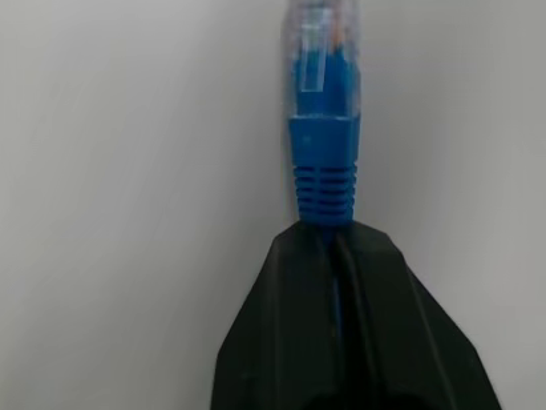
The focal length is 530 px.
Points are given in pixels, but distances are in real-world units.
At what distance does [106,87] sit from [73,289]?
1.61 inches

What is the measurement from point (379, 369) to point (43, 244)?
7.1 cm

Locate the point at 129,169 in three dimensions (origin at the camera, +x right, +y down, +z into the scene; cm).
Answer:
(-2.7, -0.7, 9.9)

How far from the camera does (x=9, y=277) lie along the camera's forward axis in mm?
103

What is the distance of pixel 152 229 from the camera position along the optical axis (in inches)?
4.06

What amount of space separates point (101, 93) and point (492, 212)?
0.263 ft

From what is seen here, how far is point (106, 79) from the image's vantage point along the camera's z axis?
3.72 inches

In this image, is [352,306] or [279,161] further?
[279,161]

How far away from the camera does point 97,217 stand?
102 millimetres

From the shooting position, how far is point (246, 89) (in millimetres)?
96

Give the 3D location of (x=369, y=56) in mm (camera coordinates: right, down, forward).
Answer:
(18, -27, 95)

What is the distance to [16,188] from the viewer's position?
0.099 meters

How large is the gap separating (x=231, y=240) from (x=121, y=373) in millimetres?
37

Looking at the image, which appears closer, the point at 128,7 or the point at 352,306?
the point at 352,306

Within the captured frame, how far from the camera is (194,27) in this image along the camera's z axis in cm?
9.2

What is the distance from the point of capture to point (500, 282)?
0.365ft

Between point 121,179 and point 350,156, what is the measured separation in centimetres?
4.3

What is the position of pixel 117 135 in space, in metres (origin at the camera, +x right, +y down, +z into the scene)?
(-0.029, -0.013, 0.097)

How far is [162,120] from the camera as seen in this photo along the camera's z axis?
97 mm
